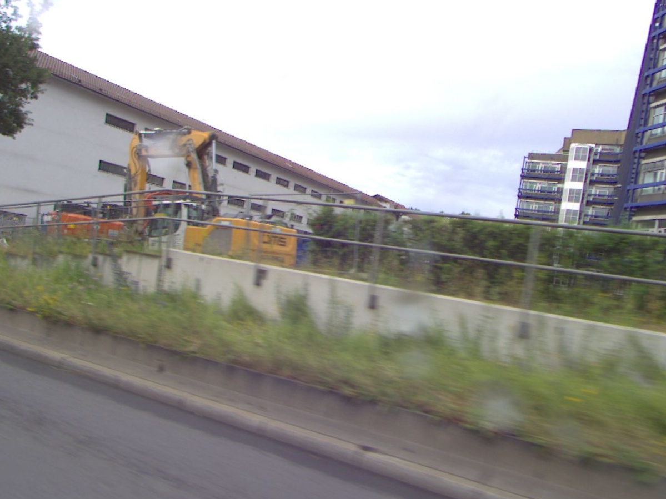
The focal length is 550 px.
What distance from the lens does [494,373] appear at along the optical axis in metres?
5.55

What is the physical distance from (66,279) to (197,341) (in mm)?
4262

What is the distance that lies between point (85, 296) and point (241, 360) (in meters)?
3.35

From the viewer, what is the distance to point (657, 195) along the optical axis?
122 feet

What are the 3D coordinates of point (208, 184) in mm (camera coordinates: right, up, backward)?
(-4565, 2270, -20163)

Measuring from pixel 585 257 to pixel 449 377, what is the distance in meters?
6.65

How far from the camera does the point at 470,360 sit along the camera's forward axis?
20.0 ft

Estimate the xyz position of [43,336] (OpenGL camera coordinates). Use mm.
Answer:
(-4237, -1228, -7862)

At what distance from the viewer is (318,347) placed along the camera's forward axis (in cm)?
656

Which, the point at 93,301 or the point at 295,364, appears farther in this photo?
the point at 93,301

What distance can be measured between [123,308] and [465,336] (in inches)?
184

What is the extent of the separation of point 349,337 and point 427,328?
3.34 ft

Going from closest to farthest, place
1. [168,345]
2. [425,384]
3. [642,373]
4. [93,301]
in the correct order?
[425,384] → [642,373] → [168,345] → [93,301]

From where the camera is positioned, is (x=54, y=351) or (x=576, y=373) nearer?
(x=576, y=373)

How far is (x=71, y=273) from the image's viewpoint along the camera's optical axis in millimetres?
10081

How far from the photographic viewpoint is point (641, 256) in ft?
34.2

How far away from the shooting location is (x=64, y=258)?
33.4 ft

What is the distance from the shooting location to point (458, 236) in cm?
1197

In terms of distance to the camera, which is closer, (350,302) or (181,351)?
(181,351)

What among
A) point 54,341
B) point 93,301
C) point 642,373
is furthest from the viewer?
point 93,301

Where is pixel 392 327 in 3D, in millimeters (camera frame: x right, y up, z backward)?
(792, -1009, -7293)

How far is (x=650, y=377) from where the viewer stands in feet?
19.0

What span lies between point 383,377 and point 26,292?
6.30 meters
